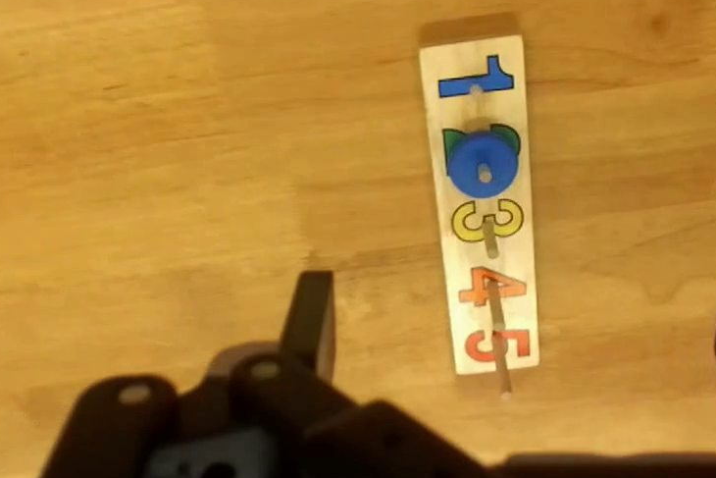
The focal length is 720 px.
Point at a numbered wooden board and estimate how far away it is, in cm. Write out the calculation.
Position in the image: (473, 70)
Endpoints: (437, 211), (531, 200)
Apparent size = sqrt((531 - 437)**2 + (211 - 200)**2) = 95 px
Physical size ~ 5.4 cm
Distance from the camera = focal length * physical size / apparent size = 720 * 5.4 / 95 = 40.9 cm
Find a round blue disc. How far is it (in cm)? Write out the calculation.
Position in the image: (482, 156)
Endpoints: (448, 164), (518, 164)
Apparent size = 518 - 448 = 70 px
Physical size ~ 3.8 cm
Distance from the camera = focal length * physical size / apparent size = 720 * 3.8 / 70 = 39.1 cm
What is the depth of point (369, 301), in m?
0.456
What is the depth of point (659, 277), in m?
0.447
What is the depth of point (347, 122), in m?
0.400
